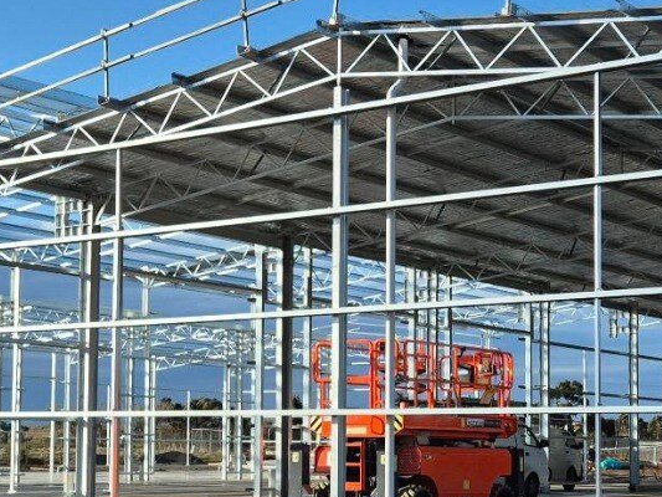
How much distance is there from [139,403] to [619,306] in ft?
49.0

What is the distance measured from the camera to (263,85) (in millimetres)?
16885

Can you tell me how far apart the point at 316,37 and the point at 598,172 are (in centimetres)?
372

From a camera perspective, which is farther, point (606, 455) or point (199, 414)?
point (606, 455)

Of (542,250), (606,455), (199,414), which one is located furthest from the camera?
(606,455)

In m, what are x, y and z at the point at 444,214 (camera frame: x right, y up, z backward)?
(1.83, 0.55, -22.67)

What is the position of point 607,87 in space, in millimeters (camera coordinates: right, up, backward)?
(3131, 1823, -16024)

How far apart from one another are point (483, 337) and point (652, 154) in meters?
13.4

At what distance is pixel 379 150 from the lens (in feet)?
65.0

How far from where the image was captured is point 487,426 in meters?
19.8

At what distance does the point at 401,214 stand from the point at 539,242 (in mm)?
4523

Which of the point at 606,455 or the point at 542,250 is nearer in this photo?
the point at 542,250

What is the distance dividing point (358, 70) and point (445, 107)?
1.30 meters

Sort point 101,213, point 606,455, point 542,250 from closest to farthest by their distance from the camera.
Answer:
1. point 101,213
2. point 542,250
3. point 606,455

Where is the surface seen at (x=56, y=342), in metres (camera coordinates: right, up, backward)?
(-6.92, -2.35, -32.82)

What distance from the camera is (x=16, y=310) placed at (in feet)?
82.6

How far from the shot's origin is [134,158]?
19.2 meters

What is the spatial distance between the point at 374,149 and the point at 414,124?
7.95 feet

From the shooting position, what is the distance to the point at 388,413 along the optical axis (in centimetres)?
1449

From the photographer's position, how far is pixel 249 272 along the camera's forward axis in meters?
33.2

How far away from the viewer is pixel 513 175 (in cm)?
2085

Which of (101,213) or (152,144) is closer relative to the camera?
(152,144)

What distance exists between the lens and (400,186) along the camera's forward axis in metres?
21.6
